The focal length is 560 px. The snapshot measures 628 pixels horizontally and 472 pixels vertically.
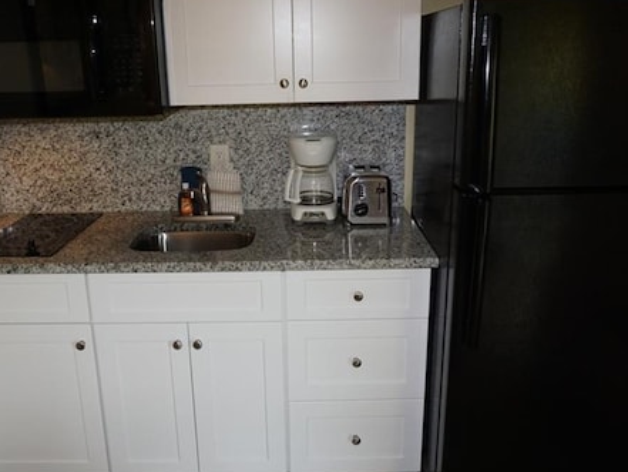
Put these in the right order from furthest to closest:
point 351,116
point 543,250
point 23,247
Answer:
point 351,116 > point 23,247 > point 543,250

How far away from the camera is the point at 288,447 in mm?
1988

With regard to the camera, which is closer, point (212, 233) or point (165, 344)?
point (165, 344)

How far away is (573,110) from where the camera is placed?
4.83ft

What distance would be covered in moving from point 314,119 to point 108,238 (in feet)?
2.99

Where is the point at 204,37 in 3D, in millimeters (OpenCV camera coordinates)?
(-359, -648, 1812)

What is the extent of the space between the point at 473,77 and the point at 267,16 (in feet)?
2.40

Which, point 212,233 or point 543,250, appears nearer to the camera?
point 543,250

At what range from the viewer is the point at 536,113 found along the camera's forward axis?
4.82 feet

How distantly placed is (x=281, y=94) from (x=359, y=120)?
1.51 feet

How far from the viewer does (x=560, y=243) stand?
1.57 metres

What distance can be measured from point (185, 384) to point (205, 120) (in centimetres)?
102

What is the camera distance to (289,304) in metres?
1.82

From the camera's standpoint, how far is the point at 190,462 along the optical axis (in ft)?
6.52

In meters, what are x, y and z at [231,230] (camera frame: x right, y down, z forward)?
(-0.33, -0.02, 2.21)

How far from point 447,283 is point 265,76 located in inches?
35.1

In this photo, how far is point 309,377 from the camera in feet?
6.24

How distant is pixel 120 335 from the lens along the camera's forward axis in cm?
183

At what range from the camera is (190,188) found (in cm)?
225

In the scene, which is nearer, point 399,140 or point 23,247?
point 23,247

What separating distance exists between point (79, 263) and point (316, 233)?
81 cm

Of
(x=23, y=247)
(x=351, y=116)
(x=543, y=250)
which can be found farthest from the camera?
(x=351, y=116)

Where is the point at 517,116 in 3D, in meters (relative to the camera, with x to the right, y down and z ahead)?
(0.53, -0.31, 1.47)
